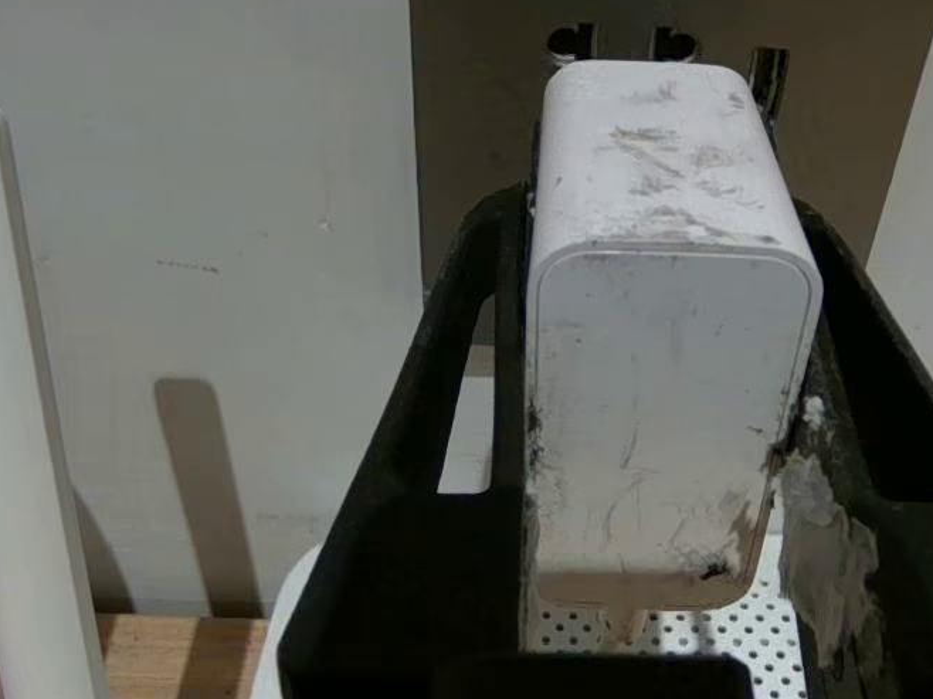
How far does the white adapter extend at its longest? Tell me briefly.
Somewhere around 7.2cm.

Let's figure out how wide the white adapter is. Tell me briefly.
Around 3.1cm across.

The white adapter or the grey wall socket, which one's closer? Tell me briefly.
That's the white adapter.

Based on this photo, what's the distance between the grey wall socket and the white adapter? Tell me briefly.
About 7.4cm apart.

